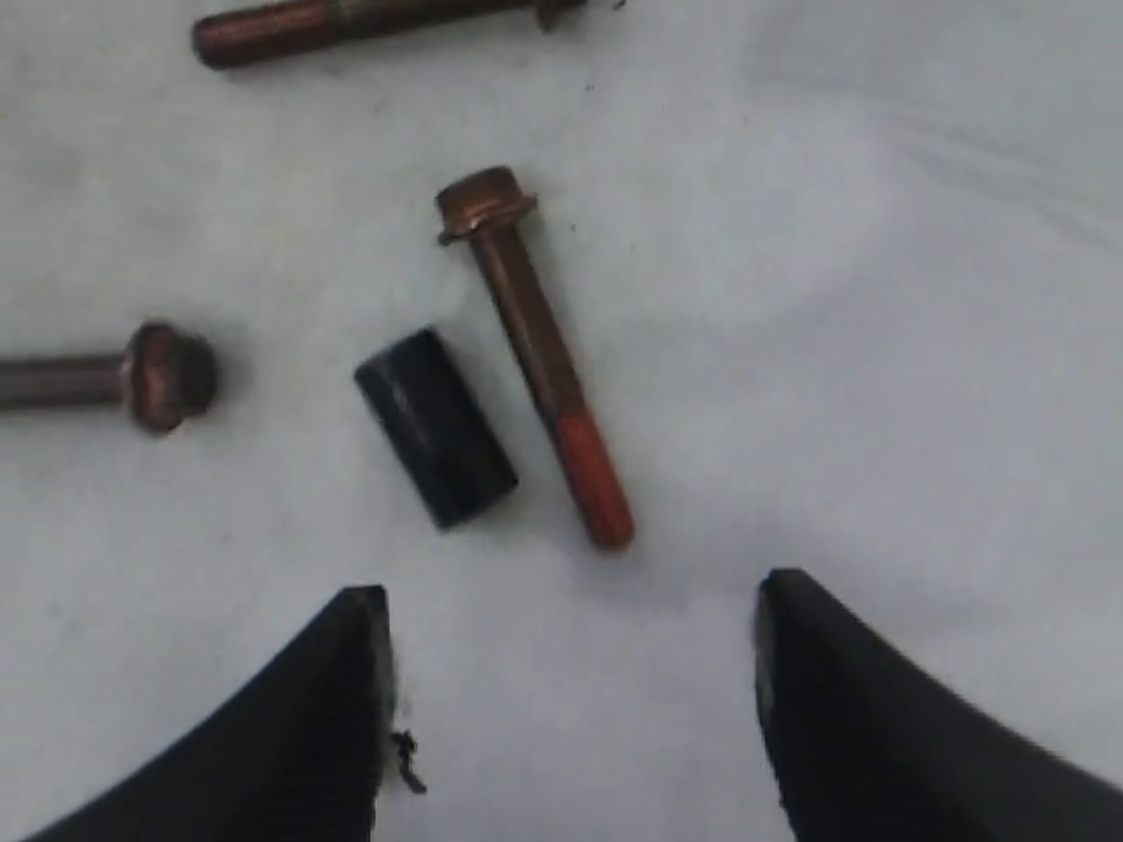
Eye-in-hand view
1. Can u tell how long the loose black sleeve @ (436, 428) is
Give it in mm.
~34 millimeters.
2. how wide would u say the loose black sleeve @ (436, 428) is
Give it in mm.
~17 millimeters.
3. Please estimate how far the loose black sleeve @ (436, 428) lies from the bolt @ (536, 351). Give it in mm.
~24 millimeters.
